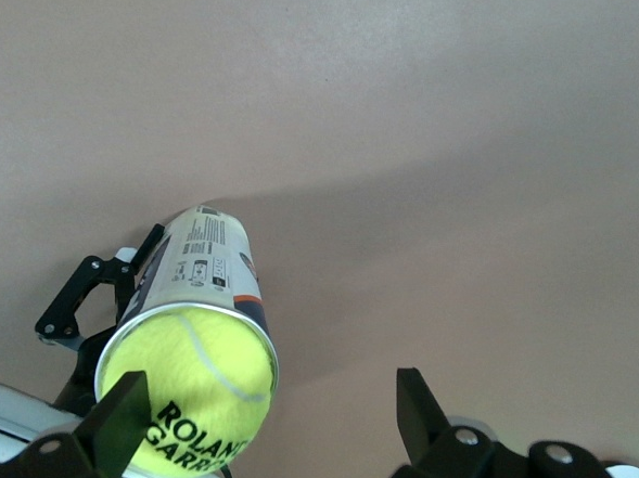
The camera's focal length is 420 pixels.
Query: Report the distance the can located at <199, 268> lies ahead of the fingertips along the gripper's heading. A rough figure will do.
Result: 4 centimetres
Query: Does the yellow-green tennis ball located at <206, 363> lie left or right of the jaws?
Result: left
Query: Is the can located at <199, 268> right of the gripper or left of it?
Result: left
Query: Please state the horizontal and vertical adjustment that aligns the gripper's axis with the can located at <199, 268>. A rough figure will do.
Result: left 4 centimetres and up 3 centimetres
